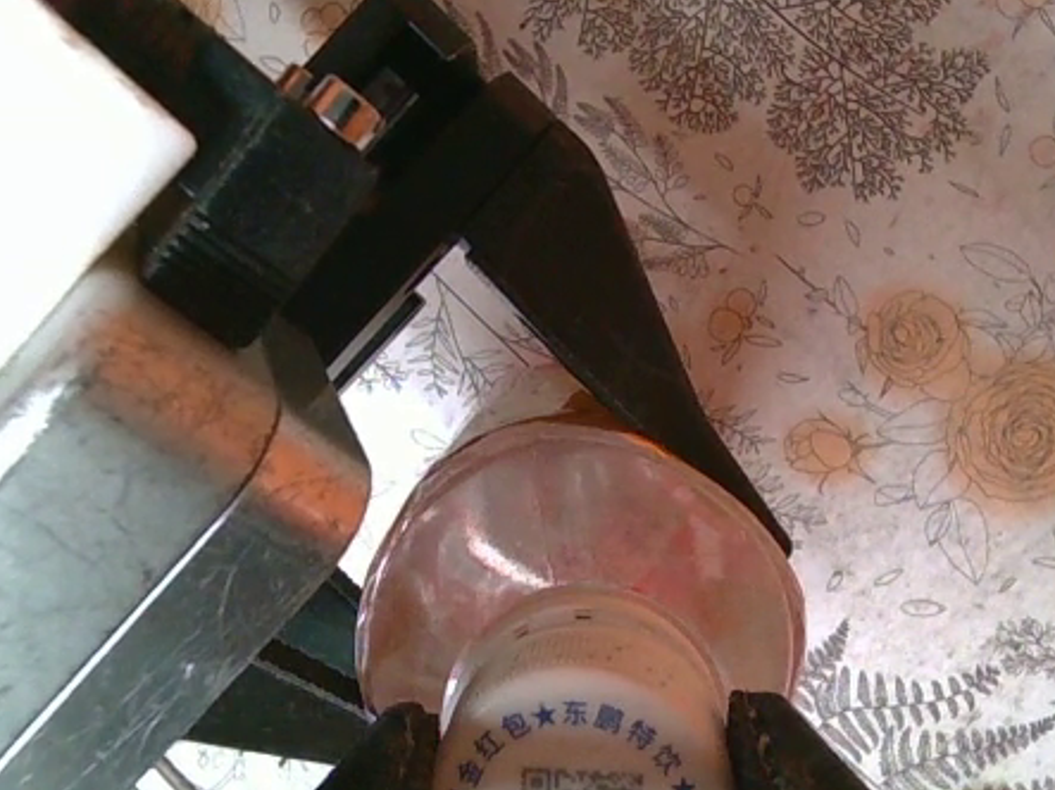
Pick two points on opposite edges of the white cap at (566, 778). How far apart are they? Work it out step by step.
Physical size: about 2.8 cm
Endpoints: (437, 778), (729, 778)
Size in the image = 729 - 437 = 292 px
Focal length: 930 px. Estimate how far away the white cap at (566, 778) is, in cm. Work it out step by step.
Distance from the camera = focal length * physical size / size in the image = 930 * 2.8 / 292 = 8.9 cm
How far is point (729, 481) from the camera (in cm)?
14.0
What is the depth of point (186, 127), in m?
0.063
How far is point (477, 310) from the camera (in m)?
0.270
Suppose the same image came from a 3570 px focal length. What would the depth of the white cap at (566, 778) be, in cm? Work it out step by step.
Distance from the camera = focal length * physical size / size in the image = 3570 * 2.8 / 292 = 34.2 cm
